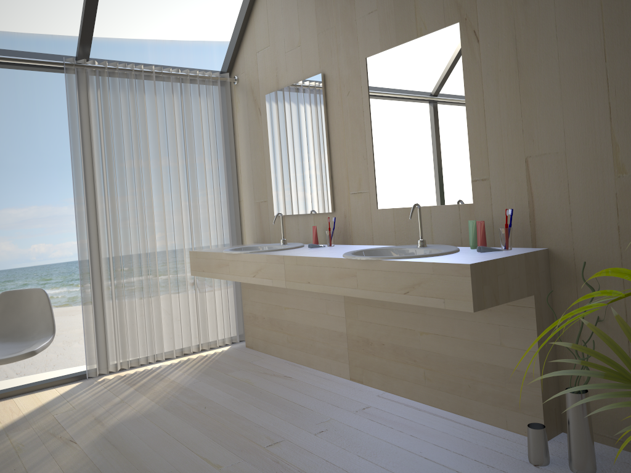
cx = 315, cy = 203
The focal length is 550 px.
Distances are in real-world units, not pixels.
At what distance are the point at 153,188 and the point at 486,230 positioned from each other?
7.77 feet

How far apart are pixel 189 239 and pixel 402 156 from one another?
1808 mm

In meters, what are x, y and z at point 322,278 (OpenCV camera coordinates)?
(0.03, 0.36, 2.67)

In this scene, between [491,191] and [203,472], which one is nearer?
[203,472]

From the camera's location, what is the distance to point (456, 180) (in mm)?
2652

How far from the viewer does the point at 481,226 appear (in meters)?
2.38

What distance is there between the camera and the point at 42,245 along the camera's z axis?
12.6 m

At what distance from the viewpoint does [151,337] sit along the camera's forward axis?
148 inches

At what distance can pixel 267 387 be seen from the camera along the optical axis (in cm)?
315

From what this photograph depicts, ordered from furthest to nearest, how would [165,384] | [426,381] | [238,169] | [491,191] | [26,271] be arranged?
[26,271] → [238,169] → [165,384] → [426,381] → [491,191]

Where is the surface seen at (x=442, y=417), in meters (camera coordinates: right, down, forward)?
(0.59, 0.99, 2.54)

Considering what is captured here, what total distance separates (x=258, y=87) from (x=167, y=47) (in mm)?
10857

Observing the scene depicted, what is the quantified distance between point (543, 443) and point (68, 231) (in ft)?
41.8

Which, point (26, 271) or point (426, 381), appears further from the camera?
point (26, 271)

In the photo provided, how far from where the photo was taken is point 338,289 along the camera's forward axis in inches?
101

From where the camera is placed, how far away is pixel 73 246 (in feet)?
42.3

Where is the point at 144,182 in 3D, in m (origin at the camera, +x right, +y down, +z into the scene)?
(-1.20, -0.15, 3.83)

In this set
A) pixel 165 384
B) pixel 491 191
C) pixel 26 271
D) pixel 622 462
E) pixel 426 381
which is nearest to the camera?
pixel 622 462

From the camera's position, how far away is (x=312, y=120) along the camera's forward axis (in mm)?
3488

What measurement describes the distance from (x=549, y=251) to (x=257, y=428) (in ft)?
5.08

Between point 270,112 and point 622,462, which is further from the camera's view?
point 270,112

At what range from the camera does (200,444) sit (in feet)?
7.99

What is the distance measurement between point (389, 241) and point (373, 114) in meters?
0.72
